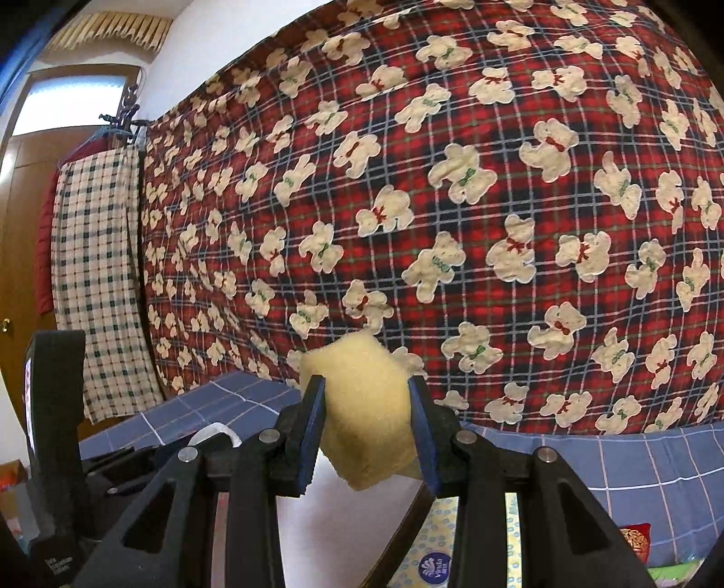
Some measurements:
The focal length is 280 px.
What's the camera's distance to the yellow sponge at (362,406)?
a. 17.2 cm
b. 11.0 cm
b
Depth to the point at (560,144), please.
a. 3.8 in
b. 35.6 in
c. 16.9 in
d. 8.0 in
d
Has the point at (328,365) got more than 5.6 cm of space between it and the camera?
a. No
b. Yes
b
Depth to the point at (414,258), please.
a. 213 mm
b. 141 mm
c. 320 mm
c
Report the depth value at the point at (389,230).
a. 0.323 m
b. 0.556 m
a
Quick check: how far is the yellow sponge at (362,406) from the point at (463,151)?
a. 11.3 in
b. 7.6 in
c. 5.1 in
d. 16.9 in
a
